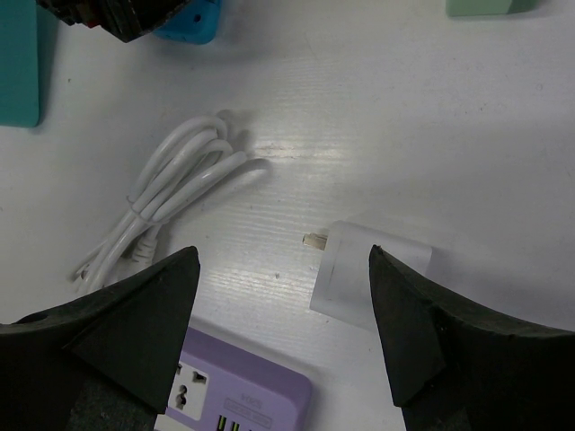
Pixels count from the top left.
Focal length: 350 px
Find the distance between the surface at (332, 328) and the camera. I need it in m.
0.230 meters
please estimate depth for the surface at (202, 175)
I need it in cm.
21.8 centimeters
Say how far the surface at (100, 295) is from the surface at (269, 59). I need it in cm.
19.8 centimeters
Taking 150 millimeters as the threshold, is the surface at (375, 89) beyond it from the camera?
yep
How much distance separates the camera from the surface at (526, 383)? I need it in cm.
5.2 centimeters
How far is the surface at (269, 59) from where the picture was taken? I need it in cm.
24.1 centimeters
